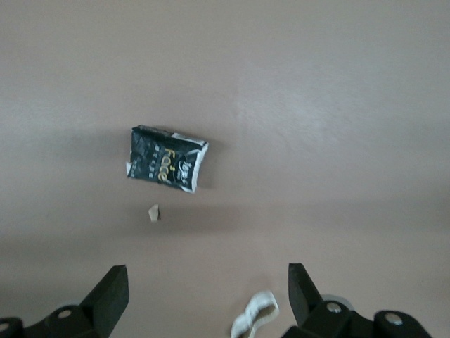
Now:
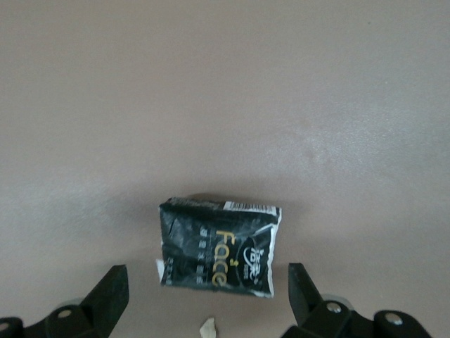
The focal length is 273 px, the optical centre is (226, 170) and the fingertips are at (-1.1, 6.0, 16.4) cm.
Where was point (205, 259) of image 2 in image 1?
[156, 164]
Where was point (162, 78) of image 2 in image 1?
[144, 39]
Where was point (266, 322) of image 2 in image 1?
[188, 210]
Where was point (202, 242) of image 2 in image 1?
[155, 154]
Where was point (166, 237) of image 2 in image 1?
[134, 148]
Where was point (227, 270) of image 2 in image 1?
[168, 172]
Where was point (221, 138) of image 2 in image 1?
[179, 91]
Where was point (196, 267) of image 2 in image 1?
[150, 167]
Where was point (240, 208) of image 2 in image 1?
[182, 138]
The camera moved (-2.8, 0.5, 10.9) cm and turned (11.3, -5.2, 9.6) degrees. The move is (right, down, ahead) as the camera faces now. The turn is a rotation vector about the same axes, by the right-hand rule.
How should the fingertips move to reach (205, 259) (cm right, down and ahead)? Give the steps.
Same point in image 1: (156, 164)
Lens distortion: small
Without the rotation = (156, 164) rotated by (-11.3, 5.2, -9.6) degrees = (185, 228)
Parallax in y = 228 - 259 = -31 px
Pixels from centre = 228 - 170 = 58 px
Depth = (focal length * move down - pixels from centre * move ahead) / parallax = (273 * 0.5 - 58 * 10.9) / (-31) = (136.5 - 632.2) / (-31) = -495.7 / (-31) = 16.0 cm
Right of the camera = (x - centre x) * depth / focal length = (205 - 226) * 16.0 / 273 = -1.2 cm
Down from the camera = (y - centre y) * depth / focal length = (259 - 170) * 16.0 / 273 = 5.2 cm
Offset = (right, down, depth) - fingertips = (-1.2, 5.2, 16.0) - (-1.1, 6.0, 16.4) = (-0.1, -0.8, -0.4) cm
Between the fingers? yes
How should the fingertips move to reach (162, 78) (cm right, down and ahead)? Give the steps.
Same point in image 1: (144, 39)
Lens distortion: small
Without the rotation = (144, 39) rotated by (-11.3, 5.2, -9.6) degrees = (160, 114)
Parallax in y = 114 - 78 = 36 px
Pixels from centre = 114 - 170 = -56 px
Depth = (focal length * move down - pixels from centre * move ahead) / parallax = (273 * 0.5 - (-56) * 10.9) / 36 = (136.5 - (-610.4)) / 36 = 746.9 / 36 = 20.7 cm
Right of the camera = (x - centre x) * depth / focal length = (162 - 226) * 20.7 / 273 = -4.9 cm
Down from the camera = (y - centre y) * depth / focal length = (78 - 170) * 20.7 / 273 = -7.0 cm
Offset = (right, down, depth) - fingertips = (-4.9, -7.0, 20.7) - (-1.1, 6.0, 16.4) = (-3.8, -13.0, 4.3) cm
Between the fingers? no
